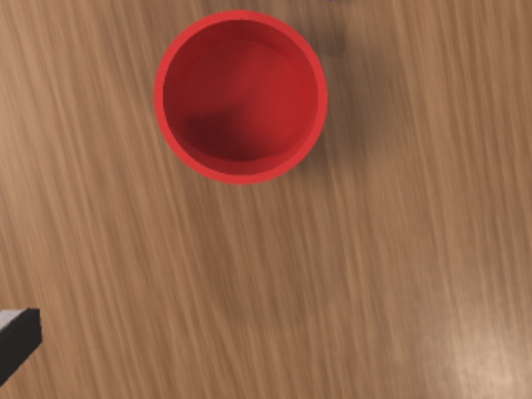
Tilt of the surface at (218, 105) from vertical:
90°
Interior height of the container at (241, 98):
4 centimetres
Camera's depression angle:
81°
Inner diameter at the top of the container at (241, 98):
7 centimetres
